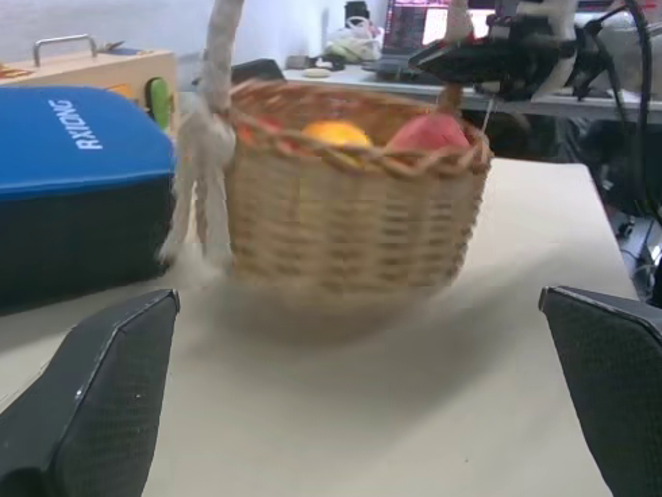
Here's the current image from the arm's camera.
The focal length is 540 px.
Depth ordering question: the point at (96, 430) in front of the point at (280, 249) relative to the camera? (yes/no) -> Yes
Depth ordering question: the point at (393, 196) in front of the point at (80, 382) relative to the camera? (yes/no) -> No
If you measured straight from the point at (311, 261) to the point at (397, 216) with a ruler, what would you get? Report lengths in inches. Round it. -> ~2 inches
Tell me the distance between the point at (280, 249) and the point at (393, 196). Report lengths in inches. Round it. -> ~3 inches
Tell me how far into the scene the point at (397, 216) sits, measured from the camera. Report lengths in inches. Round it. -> ~12 inches
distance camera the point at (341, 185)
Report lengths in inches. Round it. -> ~11 inches
